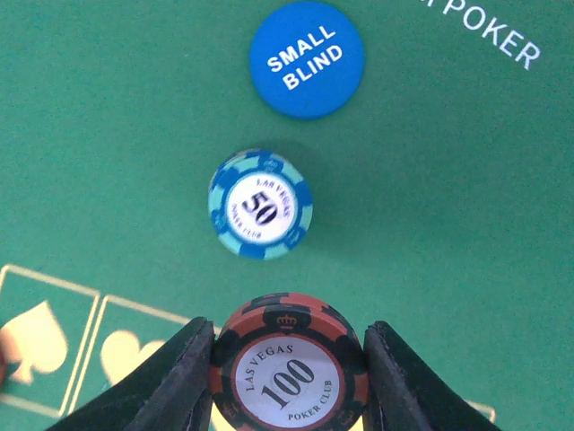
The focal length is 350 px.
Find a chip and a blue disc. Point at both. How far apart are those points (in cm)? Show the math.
Chip: pixel (288, 370), depth: about 8.1 cm
Blue disc: pixel (308, 51), depth: about 14.6 cm
Gap across the image: about 10.4 cm
Depth gap = 14.6 - 8.1 = 6.5 cm
Total distance = sqrt(gap across the image^2 + depth gap^2) = sqrt(10.4^2 + 6.5^2) = 12.3 cm
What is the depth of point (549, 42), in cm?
15.2
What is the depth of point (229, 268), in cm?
15.1
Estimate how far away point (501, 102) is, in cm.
15.2
